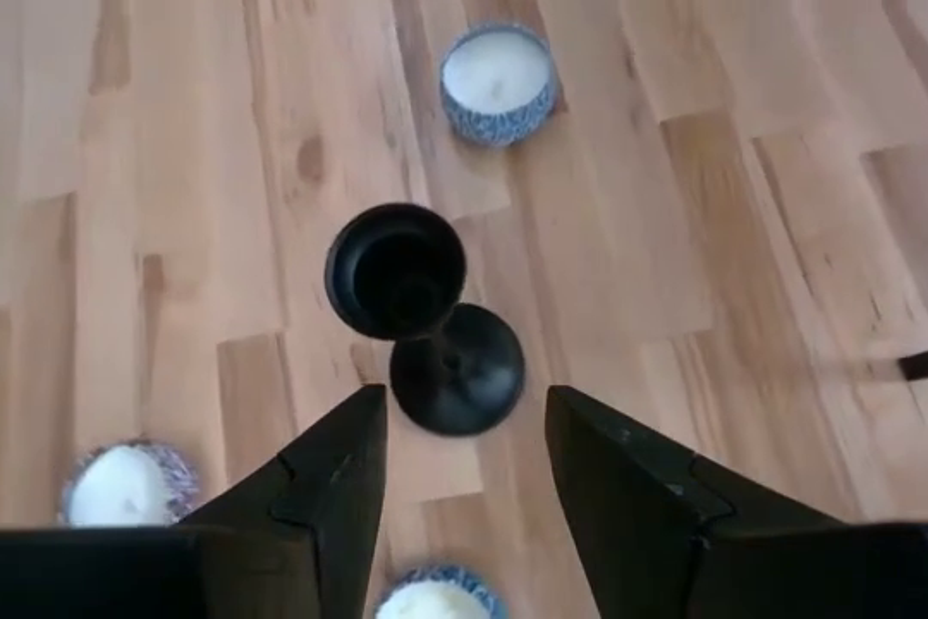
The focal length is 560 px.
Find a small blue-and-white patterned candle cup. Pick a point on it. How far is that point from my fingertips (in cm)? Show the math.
Where the fingertips would meet: at (478, 407), depth ≈ 10.9 cm
Small blue-and-white patterned candle cup: at (499, 76), depth ≈ 30.1 cm
Forward = object depth - fingertip depth = 30.1 - 10.9 = 19.2 cm
Right of the fingertips ≈ 3.0 cm
Down from the fingertips ≈ -14.6 cm
Total distance = sqrt(forward^2 + right^2 + down^2) = sqrt(19.2^2 + 3.0^2 + (-14.6)^2) = 24.3 cm
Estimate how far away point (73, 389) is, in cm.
32.6
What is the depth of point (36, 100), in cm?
38.6
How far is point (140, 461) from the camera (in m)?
0.272
